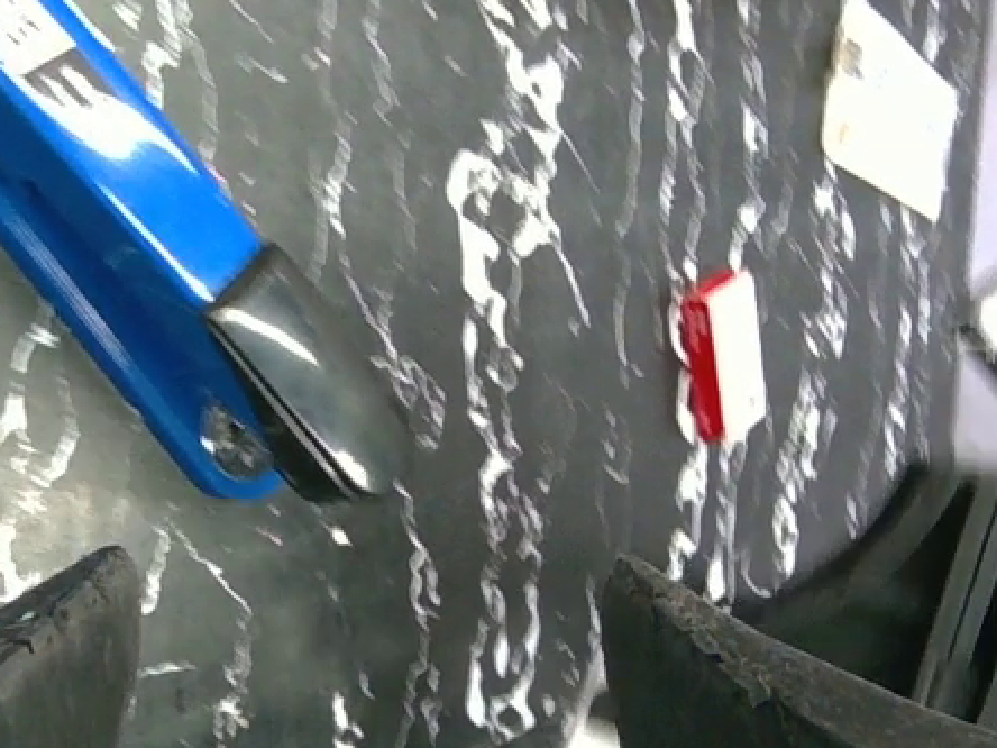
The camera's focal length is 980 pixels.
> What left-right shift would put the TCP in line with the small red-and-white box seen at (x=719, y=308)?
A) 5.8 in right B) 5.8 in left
A
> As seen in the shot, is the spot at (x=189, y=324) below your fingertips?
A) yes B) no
B
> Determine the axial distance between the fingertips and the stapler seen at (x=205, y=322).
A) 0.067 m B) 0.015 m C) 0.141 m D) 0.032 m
A
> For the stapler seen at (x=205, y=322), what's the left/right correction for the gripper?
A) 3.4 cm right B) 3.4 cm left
B
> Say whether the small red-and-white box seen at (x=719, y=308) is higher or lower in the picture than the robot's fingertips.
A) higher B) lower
A
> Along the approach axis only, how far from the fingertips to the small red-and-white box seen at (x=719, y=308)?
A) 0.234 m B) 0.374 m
A
